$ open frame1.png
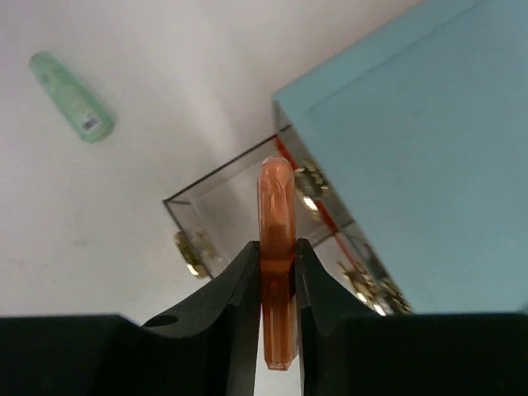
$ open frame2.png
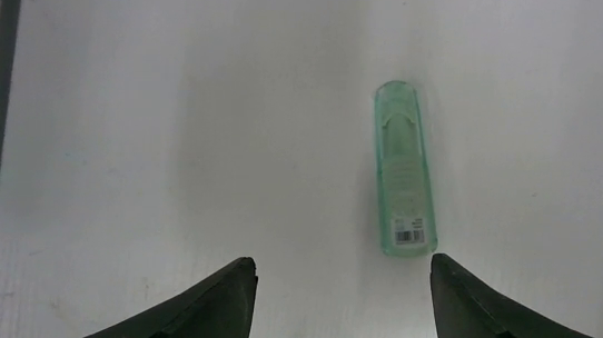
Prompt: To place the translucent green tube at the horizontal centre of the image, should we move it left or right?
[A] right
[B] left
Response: B

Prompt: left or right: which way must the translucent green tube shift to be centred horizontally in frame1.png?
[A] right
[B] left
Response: A

